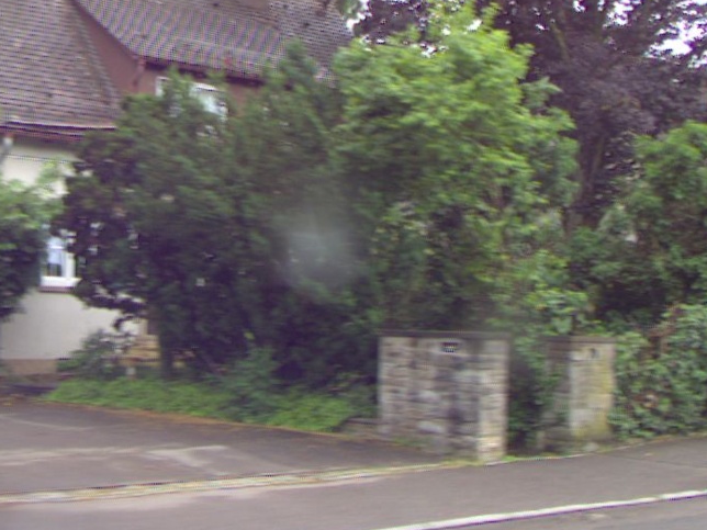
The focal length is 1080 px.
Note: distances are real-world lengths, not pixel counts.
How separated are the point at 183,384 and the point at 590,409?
534 cm

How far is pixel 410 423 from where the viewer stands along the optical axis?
522 inches

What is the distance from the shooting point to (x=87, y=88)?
20424mm

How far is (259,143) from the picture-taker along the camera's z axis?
13.5 metres

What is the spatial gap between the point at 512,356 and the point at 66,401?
616cm

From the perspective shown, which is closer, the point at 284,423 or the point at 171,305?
the point at 284,423

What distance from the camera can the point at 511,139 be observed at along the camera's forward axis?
16042 millimetres

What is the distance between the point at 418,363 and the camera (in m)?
13.2

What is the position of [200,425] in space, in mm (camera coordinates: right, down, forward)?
(-1834, 1864, 13037)

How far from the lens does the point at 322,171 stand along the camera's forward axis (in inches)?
507

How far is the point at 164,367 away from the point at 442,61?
6.13 metres

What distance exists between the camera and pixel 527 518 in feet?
30.2

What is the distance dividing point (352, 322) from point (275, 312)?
1027 mm

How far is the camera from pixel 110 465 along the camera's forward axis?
396 inches

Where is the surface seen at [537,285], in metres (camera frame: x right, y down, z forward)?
(2.30, 0.27, 15.18)

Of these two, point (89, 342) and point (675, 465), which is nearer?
point (675, 465)

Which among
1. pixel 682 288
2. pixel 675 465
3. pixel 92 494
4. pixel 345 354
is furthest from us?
pixel 682 288

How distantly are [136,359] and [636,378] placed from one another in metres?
7.36

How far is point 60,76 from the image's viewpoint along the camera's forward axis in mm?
20207

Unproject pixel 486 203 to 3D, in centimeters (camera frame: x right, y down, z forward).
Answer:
(179, -83, 1632)

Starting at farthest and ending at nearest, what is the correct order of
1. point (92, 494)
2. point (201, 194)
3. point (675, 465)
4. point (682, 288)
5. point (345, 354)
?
1. point (682, 288)
2. point (345, 354)
3. point (201, 194)
4. point (675, 465)
5. point (92, 494)

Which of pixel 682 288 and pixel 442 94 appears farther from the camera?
pixel 682 288

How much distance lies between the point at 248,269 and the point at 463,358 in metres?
3.14
